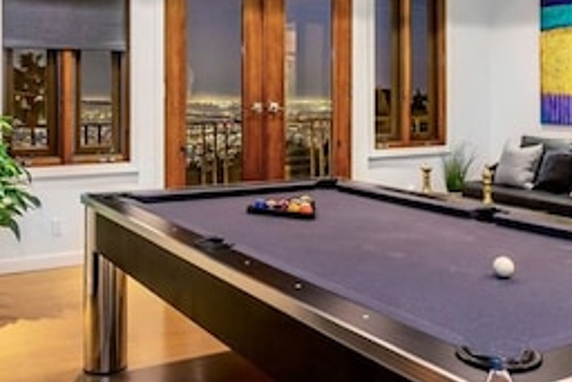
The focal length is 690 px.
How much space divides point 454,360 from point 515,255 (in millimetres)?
1029

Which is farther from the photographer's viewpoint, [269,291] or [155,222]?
[155,222]

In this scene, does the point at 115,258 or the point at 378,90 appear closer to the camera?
the point at 115,258

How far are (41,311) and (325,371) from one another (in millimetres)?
2860

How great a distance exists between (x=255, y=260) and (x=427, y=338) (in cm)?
71

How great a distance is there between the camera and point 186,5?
5.14m

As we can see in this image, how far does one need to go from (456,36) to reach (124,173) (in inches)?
140

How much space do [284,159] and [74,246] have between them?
1816 mm

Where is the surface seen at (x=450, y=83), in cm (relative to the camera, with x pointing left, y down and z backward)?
(-160, -106, -663)

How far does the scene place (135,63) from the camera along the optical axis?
4.98 meters

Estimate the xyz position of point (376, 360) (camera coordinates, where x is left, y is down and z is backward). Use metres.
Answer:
(-0.16, 0.30, -1.31)

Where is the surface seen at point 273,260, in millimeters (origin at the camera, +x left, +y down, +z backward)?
(35, 187, -1996)

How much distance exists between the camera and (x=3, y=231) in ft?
15.5

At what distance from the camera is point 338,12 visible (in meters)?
5.87

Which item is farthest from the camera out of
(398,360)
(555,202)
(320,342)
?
(555,202)

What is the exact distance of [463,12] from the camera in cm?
663

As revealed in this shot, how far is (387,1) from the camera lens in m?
6.32

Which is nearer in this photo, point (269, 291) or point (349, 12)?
point (269, 291)

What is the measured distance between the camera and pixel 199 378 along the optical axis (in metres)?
3.06

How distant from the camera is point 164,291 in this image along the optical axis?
2.34 meters

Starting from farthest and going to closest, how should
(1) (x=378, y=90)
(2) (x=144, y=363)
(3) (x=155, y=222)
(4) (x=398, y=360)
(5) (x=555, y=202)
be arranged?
(1) (x=378, y=90)
(5) (x=555, y=202)
(2) (x=144, y=363)
(3) (x=155, y=222)
(4) (x=398, y=360)

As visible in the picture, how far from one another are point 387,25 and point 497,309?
16.8ft

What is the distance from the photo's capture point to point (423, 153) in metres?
6.53
